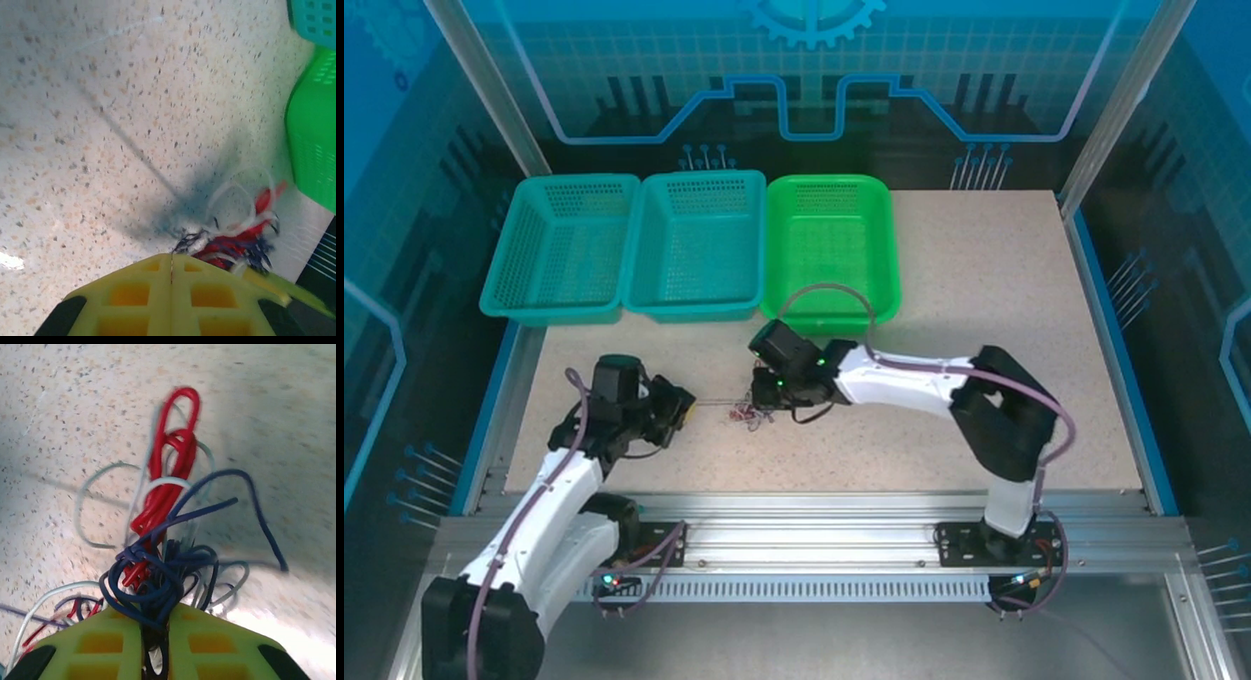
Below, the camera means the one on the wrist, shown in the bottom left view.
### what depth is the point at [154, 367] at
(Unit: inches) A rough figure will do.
~6 inches

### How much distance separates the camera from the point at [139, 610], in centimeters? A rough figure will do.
~8 centimeters

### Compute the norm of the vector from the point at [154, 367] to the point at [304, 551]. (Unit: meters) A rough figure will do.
~0.12 meters

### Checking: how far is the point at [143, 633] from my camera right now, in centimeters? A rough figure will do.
~8 centimeters

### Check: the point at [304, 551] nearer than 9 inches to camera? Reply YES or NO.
YES

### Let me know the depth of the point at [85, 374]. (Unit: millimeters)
~162 millimeters

